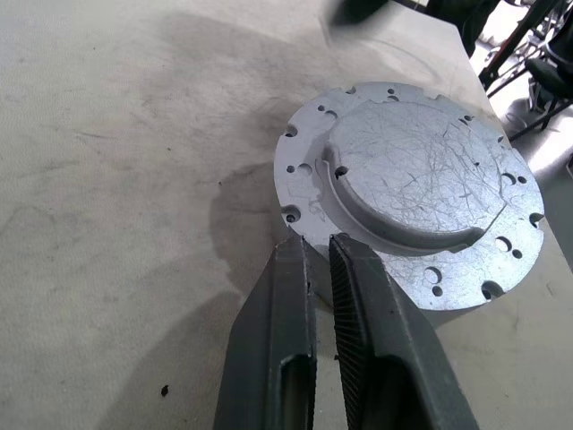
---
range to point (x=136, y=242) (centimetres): 12.1
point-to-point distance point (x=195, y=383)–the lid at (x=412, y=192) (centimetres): 8.8
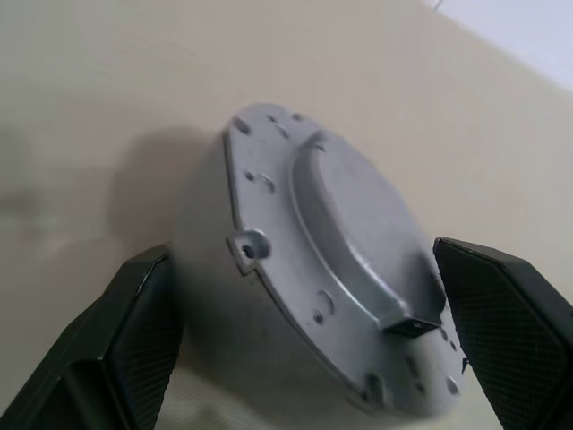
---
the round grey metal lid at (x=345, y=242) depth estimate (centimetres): 7.6
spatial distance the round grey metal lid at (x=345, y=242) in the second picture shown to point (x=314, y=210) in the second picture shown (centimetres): 1.0
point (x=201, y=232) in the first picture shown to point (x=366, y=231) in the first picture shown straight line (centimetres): 5.9
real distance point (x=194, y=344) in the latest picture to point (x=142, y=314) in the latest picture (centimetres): 1.7
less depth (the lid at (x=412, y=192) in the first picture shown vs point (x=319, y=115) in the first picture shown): lid at (x=412, y=192) in the first picture shown
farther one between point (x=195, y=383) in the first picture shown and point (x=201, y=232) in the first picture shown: point (x=201, y=232) in the first picture shown
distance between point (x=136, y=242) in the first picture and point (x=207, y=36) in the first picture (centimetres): 15.5
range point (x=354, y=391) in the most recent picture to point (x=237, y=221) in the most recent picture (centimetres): 3.9
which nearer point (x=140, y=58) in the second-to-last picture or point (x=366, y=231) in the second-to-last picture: point (x=366, y=231) in the second-to-last picture
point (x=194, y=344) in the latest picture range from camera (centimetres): 8.0
